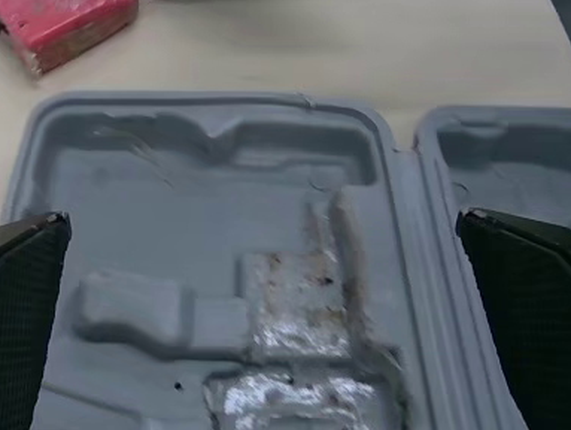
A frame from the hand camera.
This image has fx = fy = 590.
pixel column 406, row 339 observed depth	17.0cm
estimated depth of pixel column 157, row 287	16.5cm
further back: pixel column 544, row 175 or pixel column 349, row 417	Pixel column 544, row 175
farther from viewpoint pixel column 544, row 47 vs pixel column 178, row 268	Pixel column 544, row 47
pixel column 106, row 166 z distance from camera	19.8cm
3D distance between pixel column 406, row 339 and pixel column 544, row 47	16.0cm
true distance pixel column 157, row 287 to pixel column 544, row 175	14.0cm
